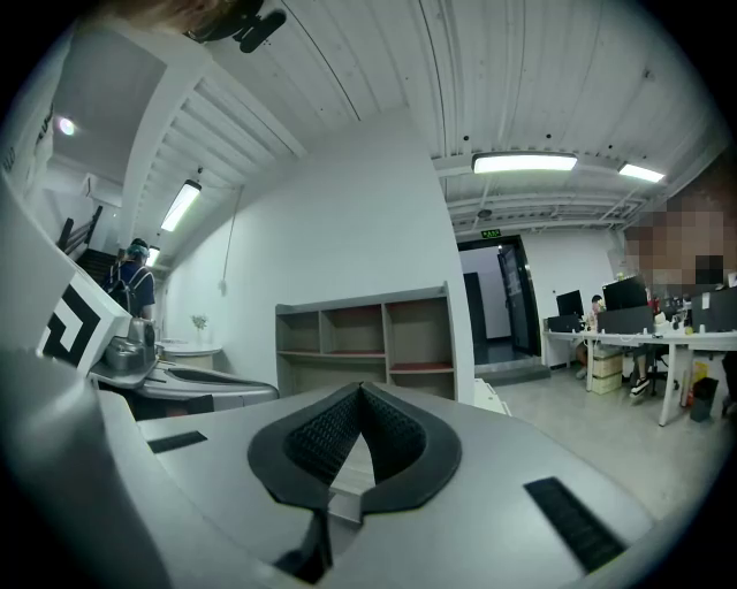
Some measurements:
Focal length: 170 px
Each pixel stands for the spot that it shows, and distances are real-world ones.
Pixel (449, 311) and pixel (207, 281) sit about 2.3 m from each other.
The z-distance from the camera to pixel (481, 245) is 2.9 m.
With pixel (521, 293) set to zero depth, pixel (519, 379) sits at -0.5 m.
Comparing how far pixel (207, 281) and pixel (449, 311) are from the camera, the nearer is pixel (449, 311).
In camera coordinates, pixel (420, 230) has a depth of 0.8 m.
